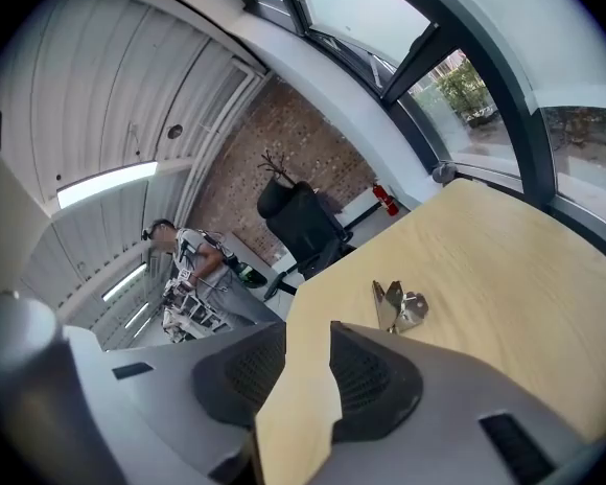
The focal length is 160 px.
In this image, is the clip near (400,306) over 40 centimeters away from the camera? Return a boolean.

false

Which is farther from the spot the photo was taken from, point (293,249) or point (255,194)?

point (255,194)

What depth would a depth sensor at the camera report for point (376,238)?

approx. 41 centimeters

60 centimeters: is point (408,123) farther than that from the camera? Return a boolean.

true

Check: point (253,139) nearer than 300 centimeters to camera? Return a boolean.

true

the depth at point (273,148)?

approx. 226 centimeters

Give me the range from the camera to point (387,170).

approx. 124 centimeters

